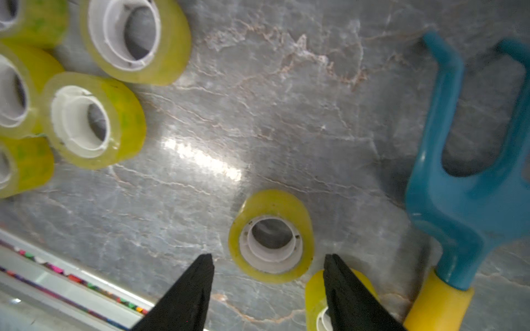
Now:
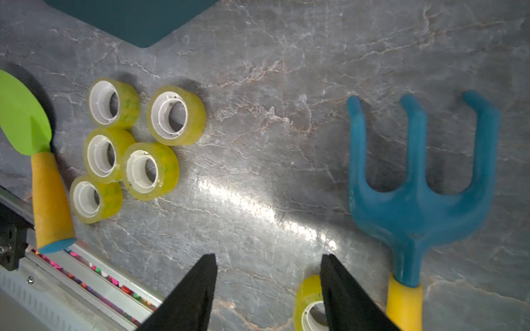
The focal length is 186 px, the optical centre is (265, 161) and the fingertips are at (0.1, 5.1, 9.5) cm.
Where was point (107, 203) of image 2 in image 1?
[25, 169]
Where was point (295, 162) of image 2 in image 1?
[328, 125]
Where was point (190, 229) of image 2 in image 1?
[166, 210]
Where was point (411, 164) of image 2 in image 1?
[509, 141]
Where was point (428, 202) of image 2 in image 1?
[517, 194]
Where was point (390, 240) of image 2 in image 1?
[449, 236]
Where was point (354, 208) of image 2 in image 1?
[411, 194]
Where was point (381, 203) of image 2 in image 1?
[453, 191]
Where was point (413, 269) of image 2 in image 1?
[469, 269]
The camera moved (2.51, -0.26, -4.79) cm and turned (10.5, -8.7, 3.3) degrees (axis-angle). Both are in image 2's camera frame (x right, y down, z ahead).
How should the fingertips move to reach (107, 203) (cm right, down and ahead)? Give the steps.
Same point in image 1: (25, 169)
Lens distortion: small
Without the rotation = (25, 169) rotated by (-10.5, 8.7, -3.3) degrees = (85, 211)
Disparity in x = 85 - 107 = -22 px
Pixels from centre = 85 - 265 = -180 px
Depth = (focal length * move right - pixels from centre * move ahead) / disparity = (186 * 2.51 - (-180) * (-4.79)) / (-22) = (466.86 - 862.2) / (-22) = -395.34 / (-22) = 18.0 cm
Right of the camera ≈ -15.4 cm
Down from the camera ≈ 3.9 cm
Offset = (right, down, depth) - fingertips = (-15.4, 3.9, 18.0) - (0.1, 5.1, 9.5) = (-15.5, -1.2, 8.5) cm
Between the fingers? no
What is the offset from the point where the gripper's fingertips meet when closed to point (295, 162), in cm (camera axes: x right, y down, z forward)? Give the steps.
Same point in image 1: (328, 125)
Lens distortion: small
Without the rotation = (328, 125) rotated by (-10.5, 8.7, -3.3) degrees = (358, 154)
Disparity in x = 358 - 295 = 63 px
Pixels from centre = 358 - 265 = 93 px
Depth = (focal length * move right - pixels from centre * move ahead) / disparity = (186 * 2.51 - 93 * (-4.79)) / 63 = (466.86 - (-445.47)) / 63 = 912.33 / 63 = 14.5 cm
Right of the camera = (x - centre x) * depth / focal length = (295 - 265) * 14.5 / 186 = 2.3 cm
Down from the camera = (y - centre y) * depth / focal length = (162 - 161) * 14.5 / 186 = 0.1 cm
Offset = (right, down, depth) - fingertips = (2.3, 0.1, 14.5) - (0.1, 5.1, 9.5) = (2.2, -5.0, 5.0) cm
Between the fingers? no
